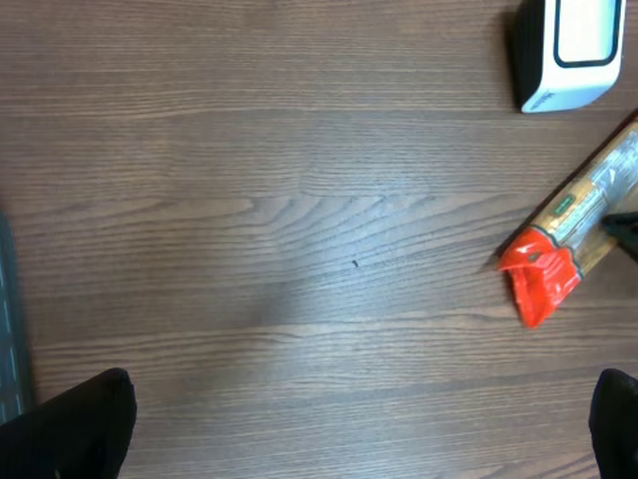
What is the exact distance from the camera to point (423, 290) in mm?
438

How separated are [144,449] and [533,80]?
1.698 feet

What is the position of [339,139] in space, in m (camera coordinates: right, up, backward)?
(0.022, 0.102, -0.442)

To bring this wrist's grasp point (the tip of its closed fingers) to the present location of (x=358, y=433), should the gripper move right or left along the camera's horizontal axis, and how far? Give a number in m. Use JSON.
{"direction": "right", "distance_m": 0.032}

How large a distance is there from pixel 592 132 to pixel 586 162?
0.123ft

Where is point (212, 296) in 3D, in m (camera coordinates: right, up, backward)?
(-0.100, -0.054, -0.418)

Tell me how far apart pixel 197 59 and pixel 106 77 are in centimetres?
8.5

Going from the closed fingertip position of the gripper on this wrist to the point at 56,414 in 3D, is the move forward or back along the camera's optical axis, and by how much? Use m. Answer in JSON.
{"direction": "back", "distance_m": 0.021}

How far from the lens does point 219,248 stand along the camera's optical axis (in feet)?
1.386

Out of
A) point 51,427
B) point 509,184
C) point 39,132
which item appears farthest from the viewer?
point 509,184

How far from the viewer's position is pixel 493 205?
0.452m

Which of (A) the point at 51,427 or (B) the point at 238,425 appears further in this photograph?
(B) the point at 238,425

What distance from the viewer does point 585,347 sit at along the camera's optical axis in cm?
45.0

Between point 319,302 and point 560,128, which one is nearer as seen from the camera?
point 319,302

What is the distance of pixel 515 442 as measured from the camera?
0.435 meters

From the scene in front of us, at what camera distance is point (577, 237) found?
432 millimetres

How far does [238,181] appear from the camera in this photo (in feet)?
1.407

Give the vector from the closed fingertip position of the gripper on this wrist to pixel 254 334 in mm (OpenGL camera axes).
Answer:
(-68, -57, -324)

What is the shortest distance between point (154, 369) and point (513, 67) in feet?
1.598

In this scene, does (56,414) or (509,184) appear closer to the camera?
(56,414)

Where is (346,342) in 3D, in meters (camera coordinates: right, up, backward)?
(0.028, -0.102, -0.427)

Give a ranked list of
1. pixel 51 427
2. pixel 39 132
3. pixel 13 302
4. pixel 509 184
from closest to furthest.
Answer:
pixel 51 427 < pixel 13 302 < pixel 39 132 < pixel 509 184

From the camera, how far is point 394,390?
0.427 meters

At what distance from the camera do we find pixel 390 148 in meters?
0.446

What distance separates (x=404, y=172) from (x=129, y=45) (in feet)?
0.970

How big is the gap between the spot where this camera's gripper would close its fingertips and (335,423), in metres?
0.356

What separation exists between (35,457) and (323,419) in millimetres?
381
